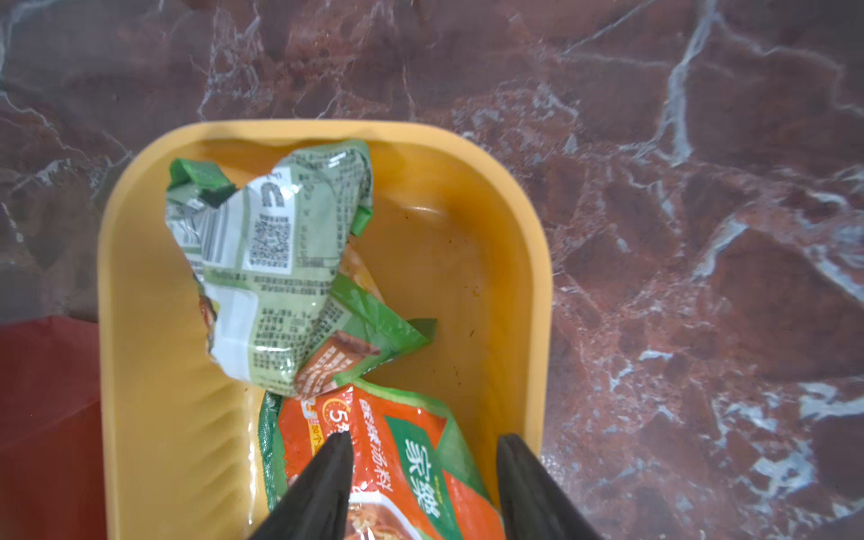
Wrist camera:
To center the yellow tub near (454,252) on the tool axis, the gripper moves 15 mm right and 27 mm up.
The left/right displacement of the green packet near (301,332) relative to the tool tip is 36 mm left.
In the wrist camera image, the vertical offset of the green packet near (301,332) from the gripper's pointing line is 33 mm up.
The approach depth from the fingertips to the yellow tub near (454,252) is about 82 mm.
